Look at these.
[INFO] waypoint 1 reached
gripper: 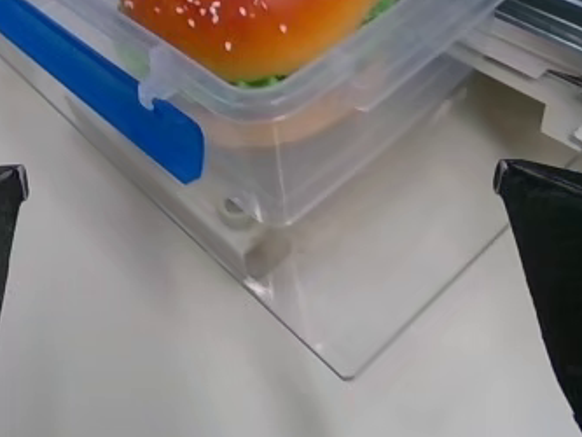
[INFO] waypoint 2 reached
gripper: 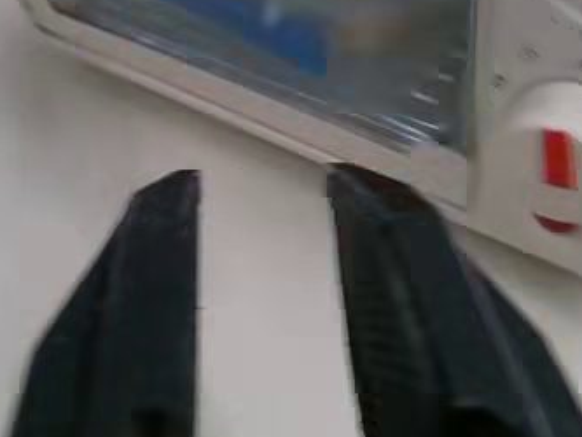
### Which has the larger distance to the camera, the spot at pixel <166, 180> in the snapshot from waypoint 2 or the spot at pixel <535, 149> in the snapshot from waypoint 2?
the spot at pixel <535, 149> in the snapshot from waypoint 2

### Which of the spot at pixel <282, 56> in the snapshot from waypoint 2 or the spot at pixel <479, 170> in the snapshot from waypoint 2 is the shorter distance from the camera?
the spot at pixel <479, 170> in the snapshot from waypoint 2

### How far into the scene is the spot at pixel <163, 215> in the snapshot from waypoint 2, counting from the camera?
approximately 8.1 cm

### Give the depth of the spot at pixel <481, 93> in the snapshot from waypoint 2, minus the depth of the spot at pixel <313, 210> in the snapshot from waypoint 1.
-6.0 cm

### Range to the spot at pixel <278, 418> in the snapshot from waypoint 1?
approximately 22.6 cm

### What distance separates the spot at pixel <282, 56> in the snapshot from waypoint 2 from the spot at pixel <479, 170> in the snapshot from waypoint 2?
approximately 9.6 cm

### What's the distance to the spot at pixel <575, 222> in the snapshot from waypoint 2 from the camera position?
approximately 22.4 cm

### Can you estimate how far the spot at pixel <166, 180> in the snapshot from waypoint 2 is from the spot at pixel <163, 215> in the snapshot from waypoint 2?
approximately 1.1 cm

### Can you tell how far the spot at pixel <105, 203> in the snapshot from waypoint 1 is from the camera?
approximately 28.7 cm

